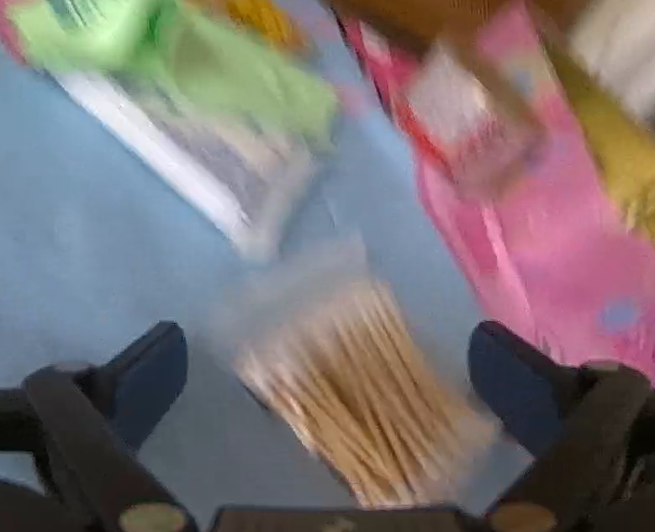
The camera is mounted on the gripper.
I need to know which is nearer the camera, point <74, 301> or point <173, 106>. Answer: Point <74, 301>
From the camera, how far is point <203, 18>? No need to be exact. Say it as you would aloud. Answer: Twenty-three centimetres
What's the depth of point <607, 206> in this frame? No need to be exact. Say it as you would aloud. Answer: Thirty centimetres
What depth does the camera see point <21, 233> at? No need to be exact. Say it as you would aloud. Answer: Fifteen centimetres
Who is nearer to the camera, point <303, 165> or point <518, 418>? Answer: Point <518, 418>
